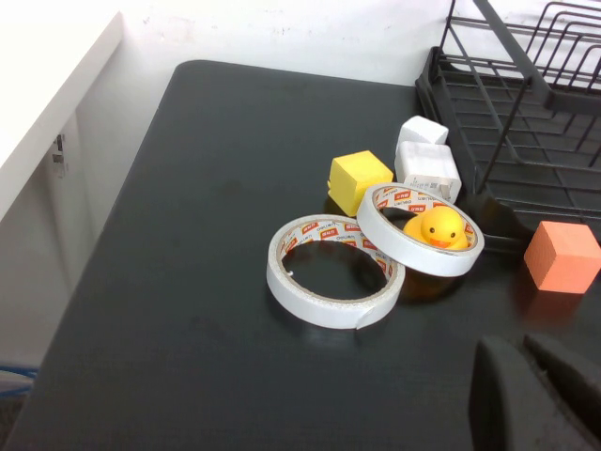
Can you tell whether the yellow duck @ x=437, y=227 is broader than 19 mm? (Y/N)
Y
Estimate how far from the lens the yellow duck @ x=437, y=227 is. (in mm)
395
